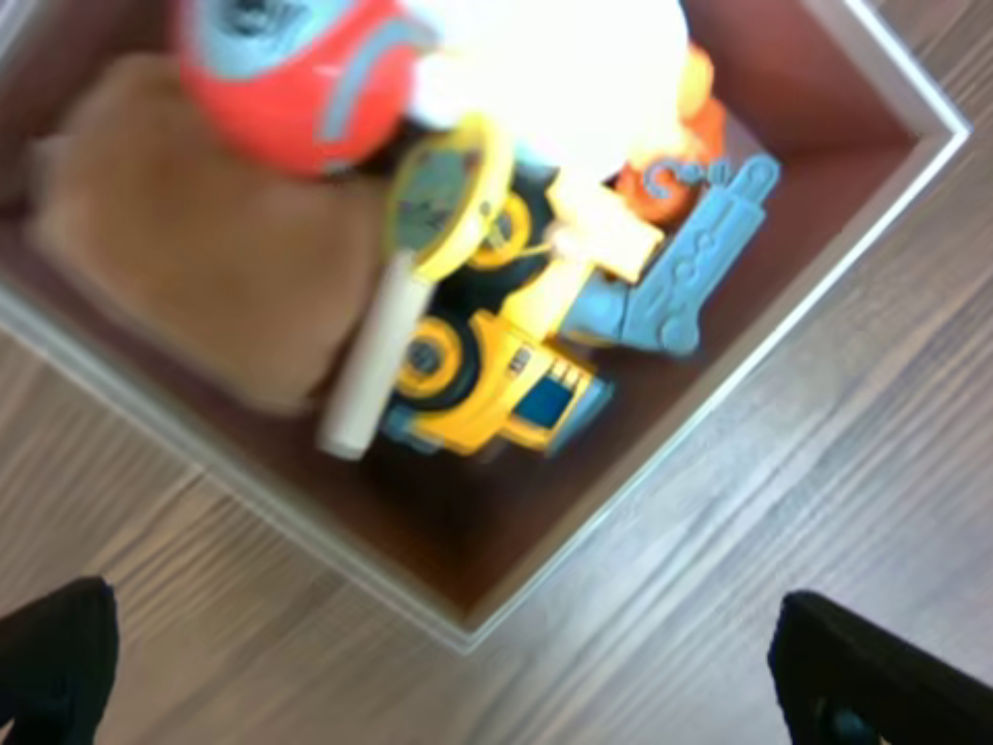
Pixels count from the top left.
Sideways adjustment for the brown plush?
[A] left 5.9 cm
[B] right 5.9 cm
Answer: A
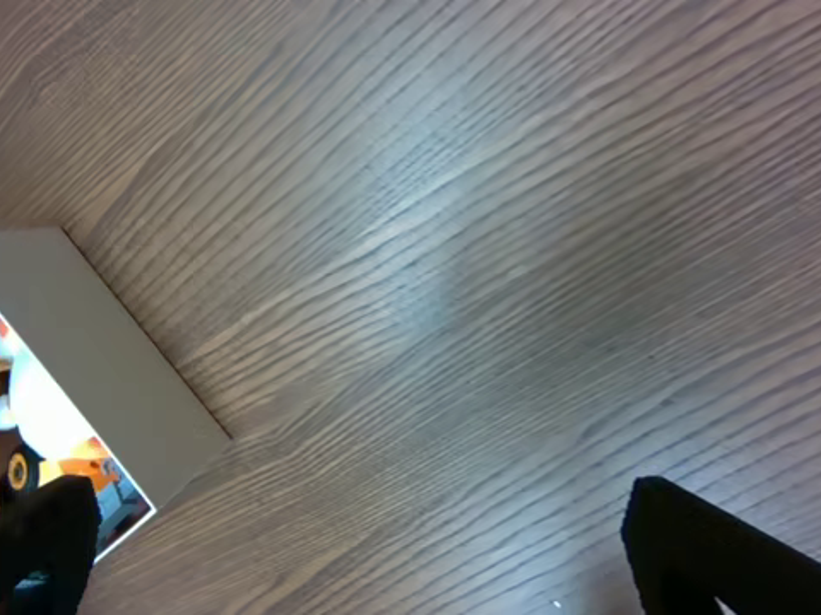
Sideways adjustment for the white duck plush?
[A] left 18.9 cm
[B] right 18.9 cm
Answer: A
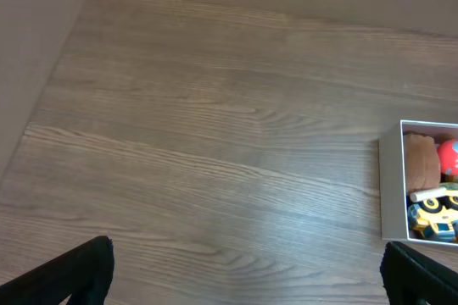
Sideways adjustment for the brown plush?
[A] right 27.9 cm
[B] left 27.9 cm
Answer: A
